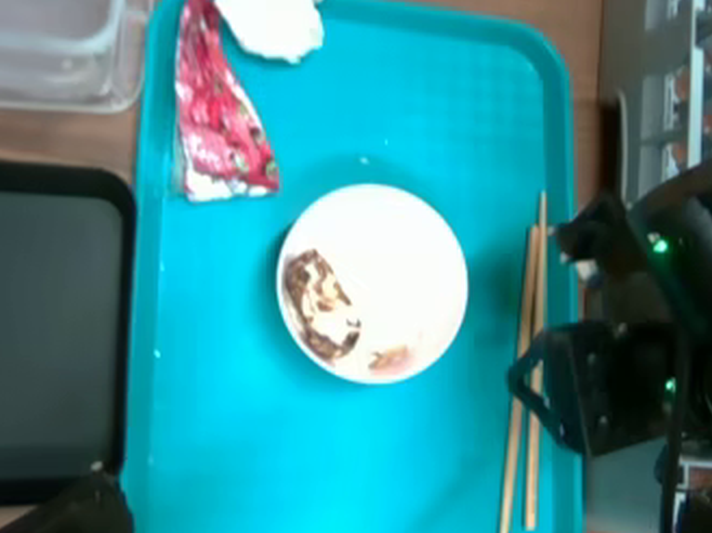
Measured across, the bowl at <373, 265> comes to 12.4 centimetres.
